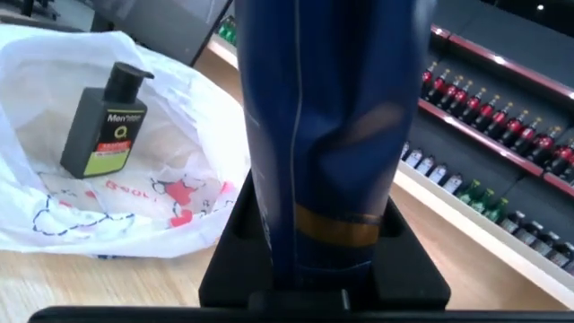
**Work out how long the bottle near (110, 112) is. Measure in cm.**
14.3cm.

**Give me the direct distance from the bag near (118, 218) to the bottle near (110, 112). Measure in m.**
0.127m.

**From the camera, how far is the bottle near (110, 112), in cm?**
32.0cm.

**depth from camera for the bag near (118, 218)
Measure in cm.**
26.1cm.

